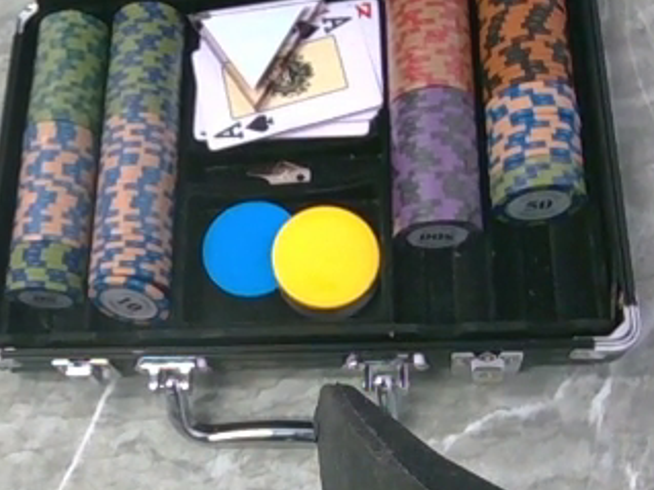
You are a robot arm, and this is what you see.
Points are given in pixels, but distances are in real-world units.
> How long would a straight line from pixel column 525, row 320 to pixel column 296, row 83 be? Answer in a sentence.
The Euclidean distance from pixel column 525, row 320 to pixel column 296, row 83 measures 16.5 cm.
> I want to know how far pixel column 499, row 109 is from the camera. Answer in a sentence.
Pixel column 499, row 109 lies at roughly 42.3 cm from the camera.
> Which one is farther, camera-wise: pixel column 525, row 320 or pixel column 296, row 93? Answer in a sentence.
Between pixel column 525, row 320 and pixel column 296, row 93, the greater distance from the camera belongs to pixel column 296, row 93.
